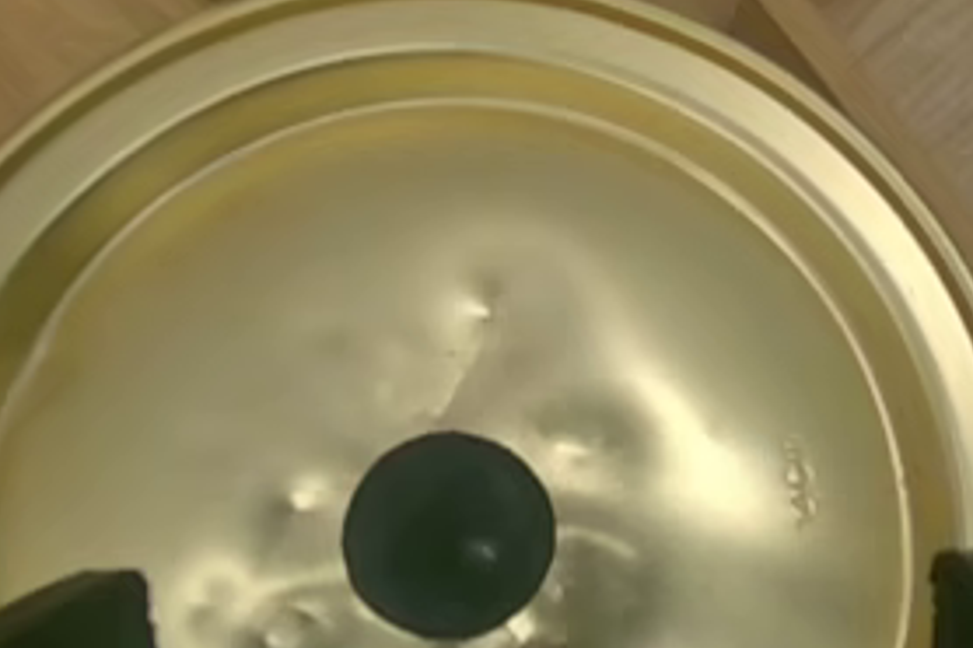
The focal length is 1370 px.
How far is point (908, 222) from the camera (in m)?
0.21
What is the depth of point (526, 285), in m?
0.20
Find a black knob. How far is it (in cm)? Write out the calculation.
Pixel: (446, 530)
Endpoints: (372, 611), (523, 460)
Span in pixels = sqrt((523 - 372)**2 + (611 - 460)**2) = 214 px
Actual span ~ 2.8 cm
Depth = focal length * actual span / span in pixels = 1370 * 2.8 / 214 = 17.9 cm
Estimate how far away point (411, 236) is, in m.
0.20
